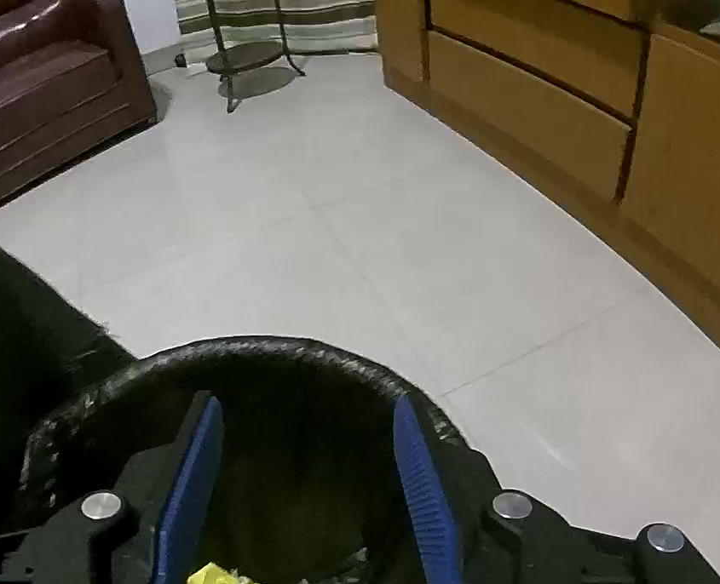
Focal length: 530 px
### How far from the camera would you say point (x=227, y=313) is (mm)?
The depth is 998 mm.

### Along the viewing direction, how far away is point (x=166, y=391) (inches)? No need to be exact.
That's 11 in.

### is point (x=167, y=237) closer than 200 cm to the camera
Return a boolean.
true

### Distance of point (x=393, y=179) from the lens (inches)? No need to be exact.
Looks like 50 in.

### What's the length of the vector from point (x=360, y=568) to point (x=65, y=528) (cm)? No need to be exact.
Best guess: 27 cm.

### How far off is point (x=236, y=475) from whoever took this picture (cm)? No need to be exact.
It's roughly 31 cm from the lens.

